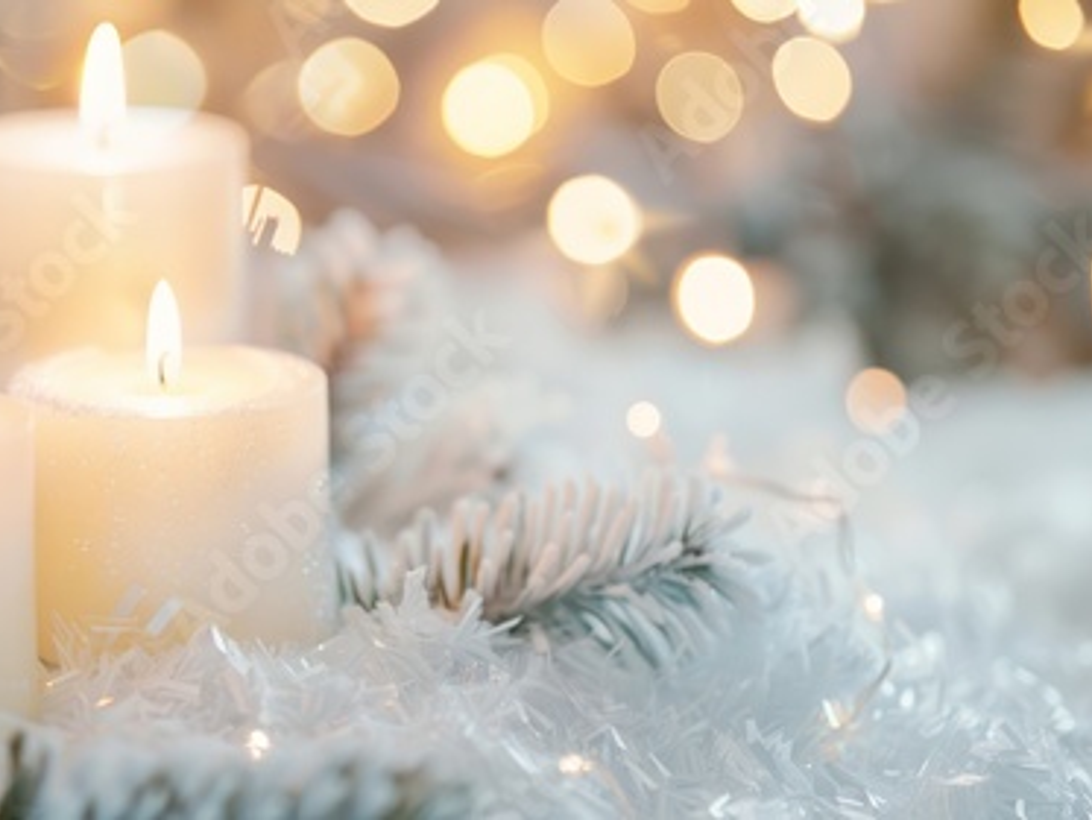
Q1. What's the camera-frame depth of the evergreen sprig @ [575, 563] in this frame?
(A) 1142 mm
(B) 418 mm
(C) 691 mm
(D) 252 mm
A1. (C) 691 mm

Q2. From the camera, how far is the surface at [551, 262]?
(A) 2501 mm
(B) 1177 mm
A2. (B) 1177 mm

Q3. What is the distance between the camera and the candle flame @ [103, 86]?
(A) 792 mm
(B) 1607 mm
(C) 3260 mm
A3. (A) 792 mm

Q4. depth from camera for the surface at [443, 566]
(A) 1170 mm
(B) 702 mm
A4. (B) 702 mm

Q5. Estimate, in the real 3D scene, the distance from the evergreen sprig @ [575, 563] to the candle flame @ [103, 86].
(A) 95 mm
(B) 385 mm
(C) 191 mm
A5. (C) 191 mm

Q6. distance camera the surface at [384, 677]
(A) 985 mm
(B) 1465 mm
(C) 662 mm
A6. (C) 662 mm

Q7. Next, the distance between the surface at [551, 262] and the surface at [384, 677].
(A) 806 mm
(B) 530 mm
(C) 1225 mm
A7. (B) 530 mm

